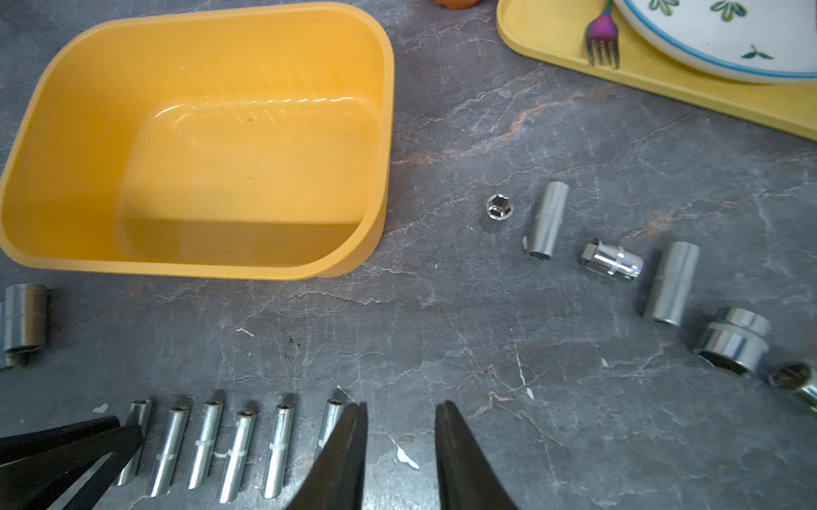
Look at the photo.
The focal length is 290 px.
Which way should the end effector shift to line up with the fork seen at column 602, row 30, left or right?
right

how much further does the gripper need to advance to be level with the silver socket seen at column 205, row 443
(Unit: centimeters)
approx. 5 centimeters

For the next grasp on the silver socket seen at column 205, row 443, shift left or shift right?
left

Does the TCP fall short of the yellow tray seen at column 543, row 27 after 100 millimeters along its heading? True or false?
true

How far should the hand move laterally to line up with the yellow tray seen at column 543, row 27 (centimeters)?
11 centimeters to the right

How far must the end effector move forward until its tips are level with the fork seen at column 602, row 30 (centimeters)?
approx. 21 centimeters

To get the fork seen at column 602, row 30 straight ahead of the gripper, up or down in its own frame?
up

